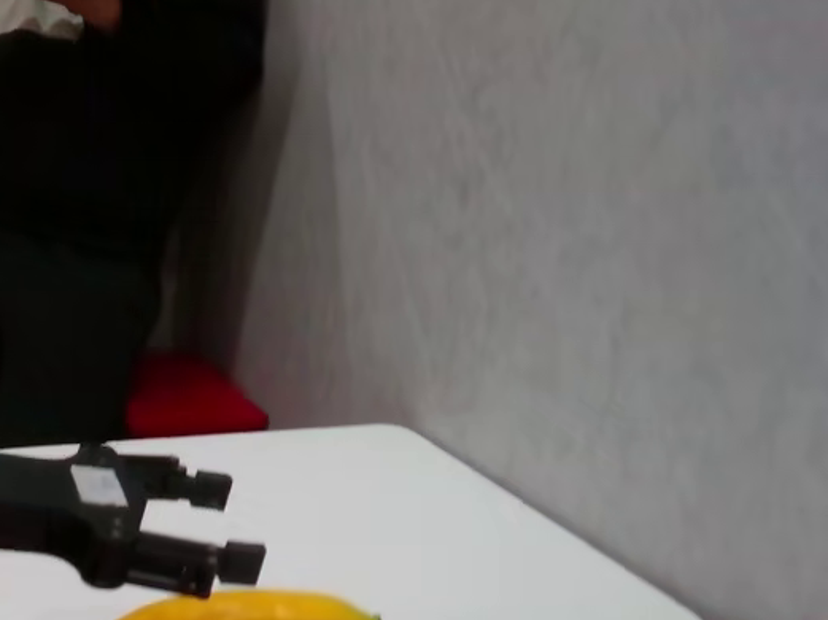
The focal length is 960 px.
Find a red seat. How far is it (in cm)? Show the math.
Location: (183, 398)
Edges: (131, 396), (243, 396)
Size in pixels = 243 − 131 = 112 px
True size ≈ 16.8 cm
Distance = focal length × true size ÷ size in pixels = 960 × 16.8 ÷ 112 = 144.0 cm
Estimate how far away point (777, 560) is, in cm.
62.6
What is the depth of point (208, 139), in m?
1.488
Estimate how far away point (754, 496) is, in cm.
63.9
